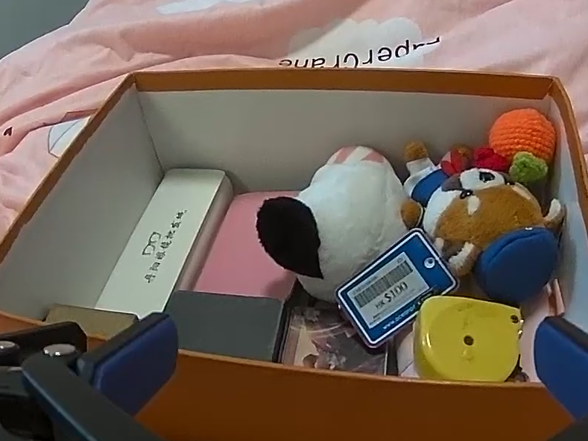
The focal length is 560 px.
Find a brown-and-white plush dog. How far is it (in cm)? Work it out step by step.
Position in the image: (472, 207)
Edges: (431, 239), (529, 191)
Span in the image = sqrt((529 - 431)**2 + (239 - 191)**2) = 109 px
Real span ~ 5.9 cm
Distance from the camera = focal length * real span / span in the image = 560 * 5.9 / 109 = 30.3 cm
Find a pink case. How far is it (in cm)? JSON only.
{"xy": [237, 268], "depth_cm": 35.5}
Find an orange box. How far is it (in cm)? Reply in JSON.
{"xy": [265, 126], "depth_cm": 38.4}
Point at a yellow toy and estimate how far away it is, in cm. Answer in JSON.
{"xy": [464, 338], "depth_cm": 26.0}
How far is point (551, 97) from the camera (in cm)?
33.3
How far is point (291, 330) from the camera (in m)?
0.31
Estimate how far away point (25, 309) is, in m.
0.26
